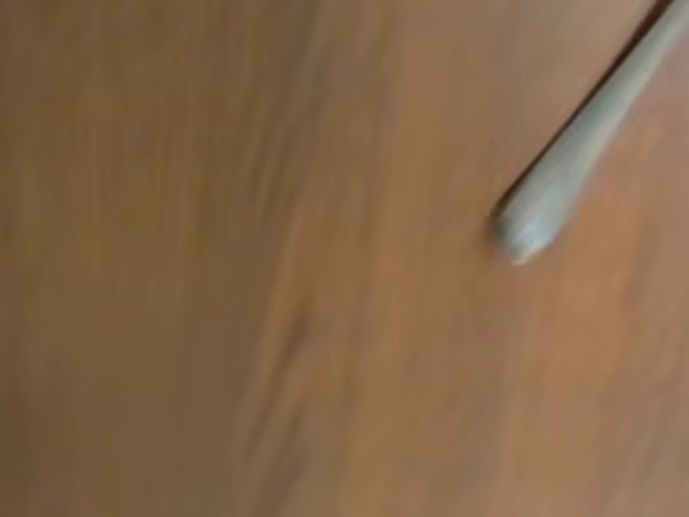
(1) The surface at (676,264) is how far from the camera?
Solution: 27.7 cm
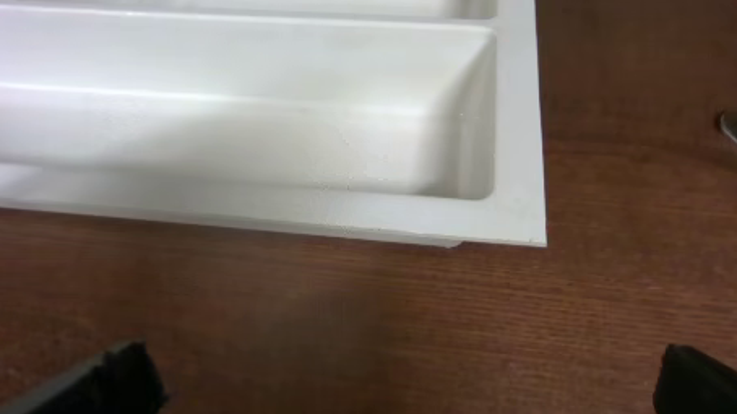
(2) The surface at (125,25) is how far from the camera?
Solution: 25.6 cm
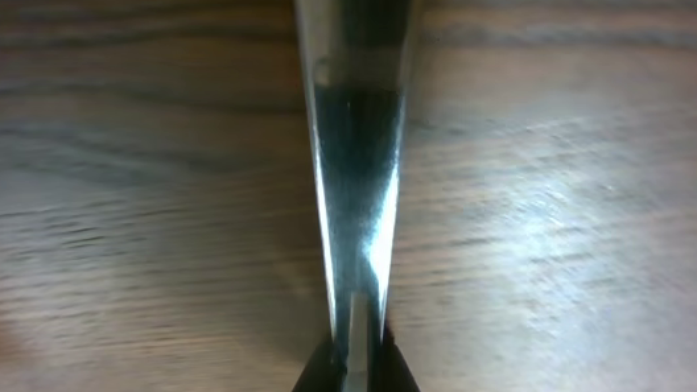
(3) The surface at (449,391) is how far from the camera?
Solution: 10.2 cm
